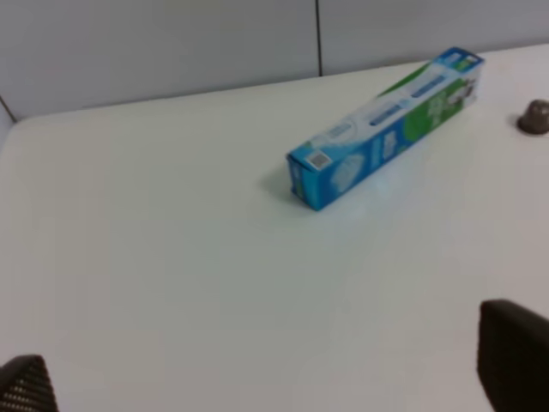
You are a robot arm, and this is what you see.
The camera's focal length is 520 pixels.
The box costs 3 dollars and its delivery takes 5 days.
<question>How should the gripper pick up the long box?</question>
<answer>Grip it gently across its narrow sides near the middle so it doesn't get crushed or tip.</answer>
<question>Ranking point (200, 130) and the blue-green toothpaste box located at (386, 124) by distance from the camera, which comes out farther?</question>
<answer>point (200, 130)</answer>
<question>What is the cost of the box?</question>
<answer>The box costs 3 dollars.</answer>
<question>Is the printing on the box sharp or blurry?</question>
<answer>Blurry.</answer>
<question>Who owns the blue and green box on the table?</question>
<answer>Can't tell from the photo.</answer>
